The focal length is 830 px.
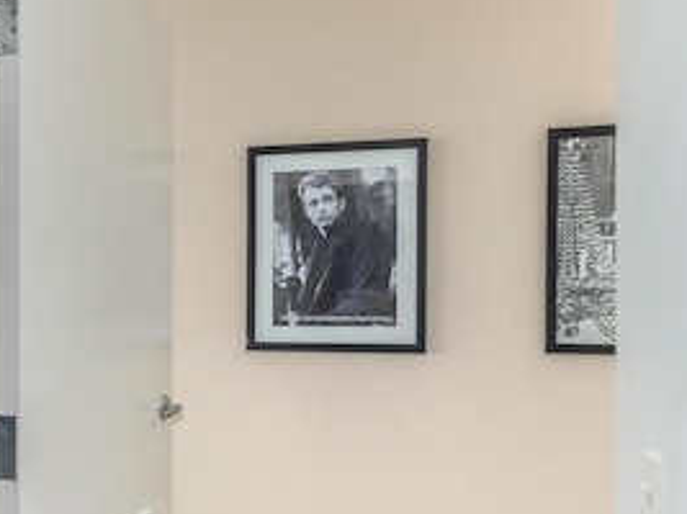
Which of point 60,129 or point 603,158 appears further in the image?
point 603,158

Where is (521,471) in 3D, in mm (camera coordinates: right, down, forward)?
(497, 626, 2470)

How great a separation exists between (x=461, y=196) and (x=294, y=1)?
0.79 meters

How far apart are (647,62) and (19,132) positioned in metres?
0.92

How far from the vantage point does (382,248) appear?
255 centimetres

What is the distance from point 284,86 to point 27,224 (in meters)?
1.43

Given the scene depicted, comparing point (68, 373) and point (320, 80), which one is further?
point (320, 80)

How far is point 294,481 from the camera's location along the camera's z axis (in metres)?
2.53

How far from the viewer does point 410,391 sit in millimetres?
2521

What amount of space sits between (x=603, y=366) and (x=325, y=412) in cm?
79

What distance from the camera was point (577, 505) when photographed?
96.3 inches

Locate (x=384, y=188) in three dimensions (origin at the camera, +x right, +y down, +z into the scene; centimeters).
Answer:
(11, -20, 256)

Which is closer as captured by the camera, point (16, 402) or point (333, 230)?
point (16, 402)

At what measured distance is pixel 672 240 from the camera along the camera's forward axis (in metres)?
1.08

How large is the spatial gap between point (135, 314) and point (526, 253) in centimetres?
121

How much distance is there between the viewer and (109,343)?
1649 millimetres

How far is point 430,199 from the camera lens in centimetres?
256

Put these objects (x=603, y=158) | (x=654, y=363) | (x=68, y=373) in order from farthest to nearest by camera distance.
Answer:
1. (x=603, y=158)
2. (x=68, y=373)
3. (x=654, y=363)

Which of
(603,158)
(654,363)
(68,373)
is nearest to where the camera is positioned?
(654,363)

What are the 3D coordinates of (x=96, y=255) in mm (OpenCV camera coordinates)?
(-494, -4, 1600)

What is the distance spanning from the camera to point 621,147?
131cm

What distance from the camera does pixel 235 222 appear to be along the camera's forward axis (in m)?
2.61

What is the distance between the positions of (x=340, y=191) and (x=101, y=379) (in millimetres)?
1162
